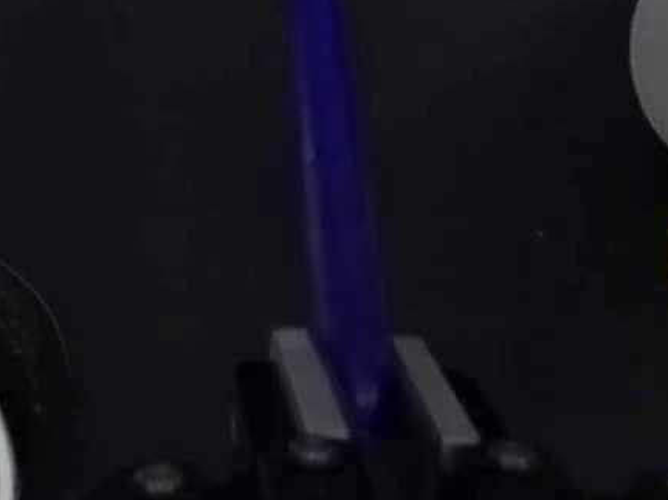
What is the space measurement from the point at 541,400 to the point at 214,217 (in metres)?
0.112

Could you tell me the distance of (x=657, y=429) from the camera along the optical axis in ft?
1.106

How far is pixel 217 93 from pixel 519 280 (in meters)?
0.105

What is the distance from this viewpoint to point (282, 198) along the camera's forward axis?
12.38 inches

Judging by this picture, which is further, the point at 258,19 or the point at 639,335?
the point at 639,335

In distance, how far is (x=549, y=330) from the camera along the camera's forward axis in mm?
330

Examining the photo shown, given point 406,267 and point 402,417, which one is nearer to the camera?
point 402,417

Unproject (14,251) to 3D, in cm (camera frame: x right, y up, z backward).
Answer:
(-9.5, 0.0, -30.4)

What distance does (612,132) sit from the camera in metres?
0.327

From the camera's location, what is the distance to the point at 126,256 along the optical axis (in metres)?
0.309

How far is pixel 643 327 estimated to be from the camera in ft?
1.095

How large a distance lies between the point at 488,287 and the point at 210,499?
21.4 cm

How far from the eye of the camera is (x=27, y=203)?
0.304 metres

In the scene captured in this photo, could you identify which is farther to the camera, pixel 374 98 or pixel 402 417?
pixel 374 98

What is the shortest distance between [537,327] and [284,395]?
0.194 meters

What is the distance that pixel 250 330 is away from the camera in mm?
316

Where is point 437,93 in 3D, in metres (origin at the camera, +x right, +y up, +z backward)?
(0.028, 0.045, -0.319)
